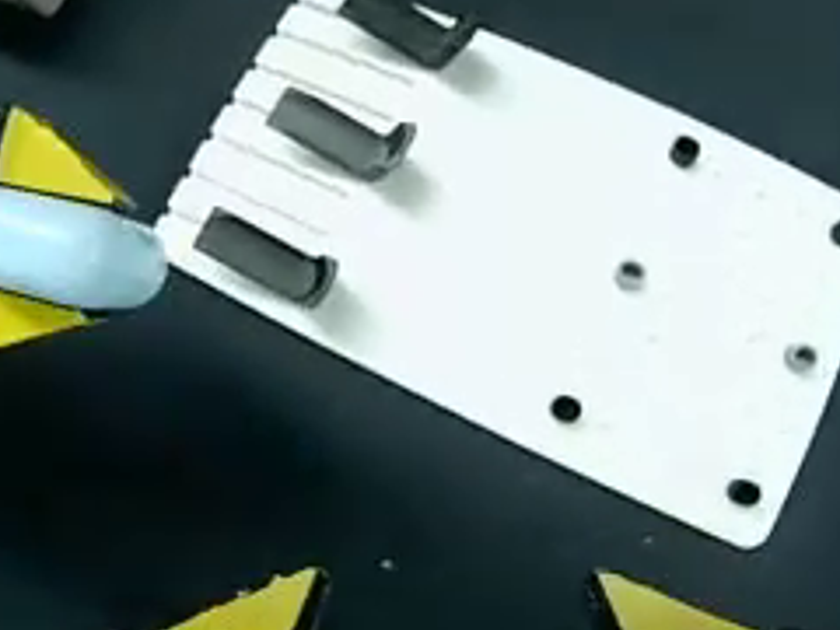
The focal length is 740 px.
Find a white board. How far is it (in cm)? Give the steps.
Position in the image: (540, 271)
Edges: (451, 406), (603, 83)
Apparent span = sqrt((603 - 451)^2 + (406 - 83)^2) = 357 px
Physical span ≈ 15.6 cm
Distance from the camera = focal length * physical span / apparent span = 740 * 15.6 / 357 = 32.3 cm
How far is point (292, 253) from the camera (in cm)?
28.8
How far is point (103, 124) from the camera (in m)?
0.35
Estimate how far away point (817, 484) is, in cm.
28.2
